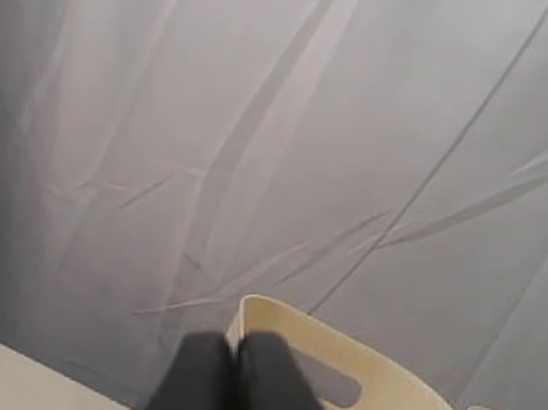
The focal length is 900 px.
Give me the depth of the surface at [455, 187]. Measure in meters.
0.831
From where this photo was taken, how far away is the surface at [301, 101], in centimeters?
81.3
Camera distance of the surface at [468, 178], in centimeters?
82.9
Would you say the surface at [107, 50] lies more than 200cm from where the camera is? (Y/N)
N
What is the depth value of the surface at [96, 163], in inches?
33.2
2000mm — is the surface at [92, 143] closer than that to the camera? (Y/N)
Y
